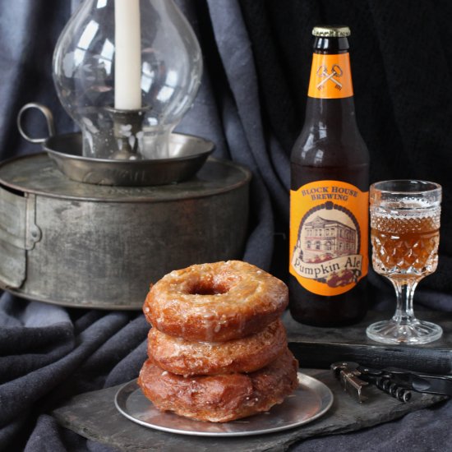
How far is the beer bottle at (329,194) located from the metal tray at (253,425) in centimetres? It comes to 21.0cm.
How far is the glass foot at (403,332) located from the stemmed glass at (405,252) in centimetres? It comes to 6.4cm.
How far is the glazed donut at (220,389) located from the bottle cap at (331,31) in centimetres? It comes to 29.6cm.
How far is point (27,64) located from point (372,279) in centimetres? It comes to 38.5cm.
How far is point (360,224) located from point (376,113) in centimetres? It comes to 20.6cm.
